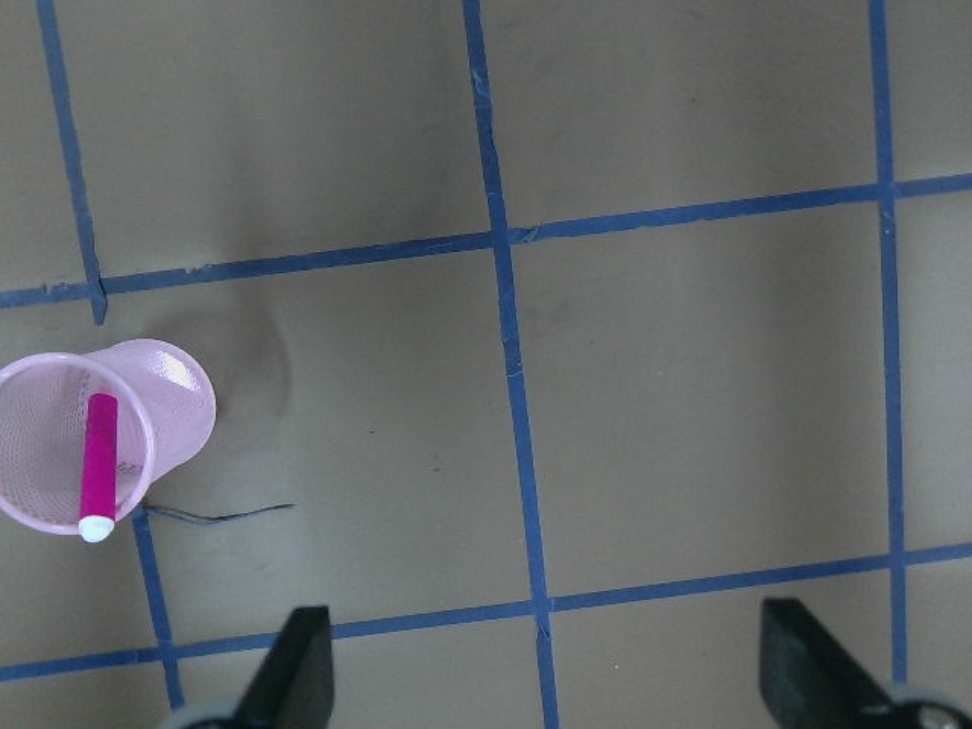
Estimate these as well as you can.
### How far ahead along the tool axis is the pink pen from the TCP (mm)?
170 millimetres

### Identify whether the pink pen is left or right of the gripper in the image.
Left

